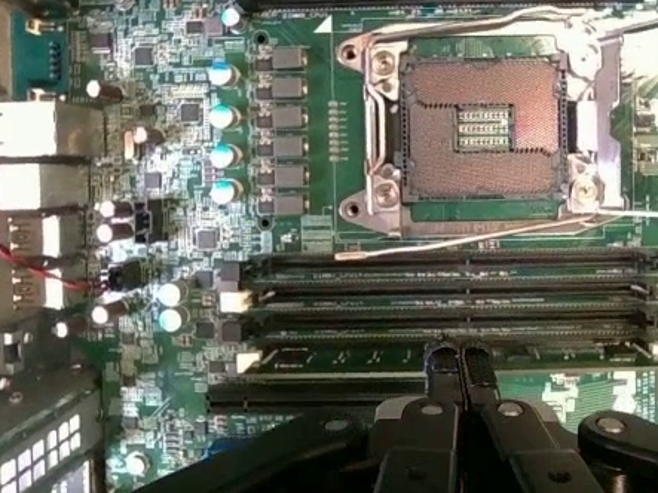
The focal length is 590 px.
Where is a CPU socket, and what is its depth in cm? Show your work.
Position in the image: (480, 129)
Edge pixels: (400, 129), (565, 130)
Apparent span = √((565 - 400)² + (130 - 129)²) = 165 px
Physical span ≈ 5.8 cm
Distance = focal length · physical span / apparent span = 590 · 5.8 / 165 = 20.7 cm
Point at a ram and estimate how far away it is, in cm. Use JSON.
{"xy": [364, 358], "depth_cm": 20.6}
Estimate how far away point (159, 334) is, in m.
0.214
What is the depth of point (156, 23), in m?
0.211
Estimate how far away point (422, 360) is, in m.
0.195
